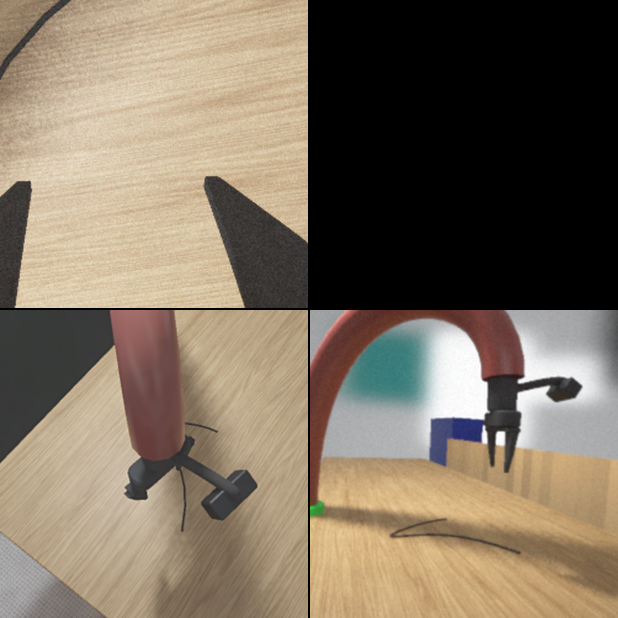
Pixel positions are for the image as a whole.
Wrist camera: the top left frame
**Question:** Find the real distance, not the image one, between pixel (x=40, y=131) and pixel (x=88, y=215).
A: 3.2 cm B: 5.3 cm C: 8.6 cm D: 13.9 cm
**Answer:** C: 8.6 cm

**Question:** Between pixel (x=228, y=155) and pixel (x=62, y=48), how far is it?
A: 14.5 cm B: 8.0 cm
**Answer:** A: 14.5 cm

**Question:** Compute the depth of pixel (x=88, y=215) in camera coordinates.
A: 79.4 cm B: 52.0 cm C: 22.3 cm D: 34.0 cm
**Answer:** D: 34.0 cm

**Question:** Pixel (x=211, y=96) and pixel (x=65, y=261): distance?
A: 19.0 cm B: 27.8 cm C: 59.5 cm D: 40.7 cm
**Answer:** A: 19.0 cm

**Question:** Distance of pixel (x=62, y=48) from camera < 11 cm?
A: No B: Yes
**Answer:** A: No

**Question:** Looking at this photo, what's the depth of pixel (x=186, y=96)?
A: 16.4 cm B: 51.5 cm C: 91.4 cm D: 29.0 cm
**Answer:** D: 29.0 cm

